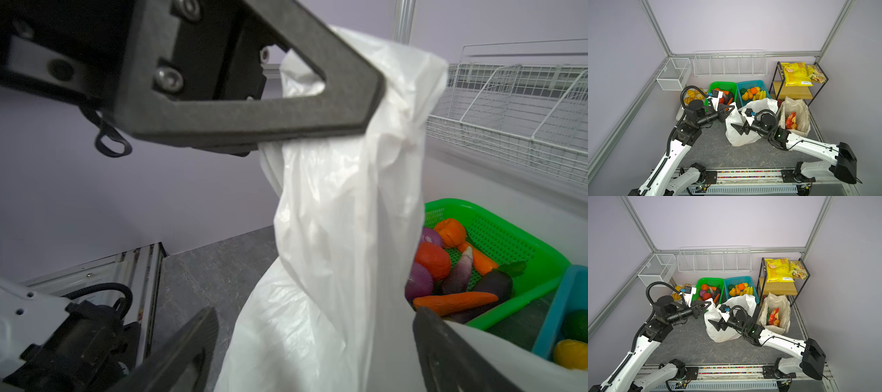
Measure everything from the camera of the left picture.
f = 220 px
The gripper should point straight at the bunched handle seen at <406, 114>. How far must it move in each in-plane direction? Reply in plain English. Move 26 mm to the right and 78 mm up.
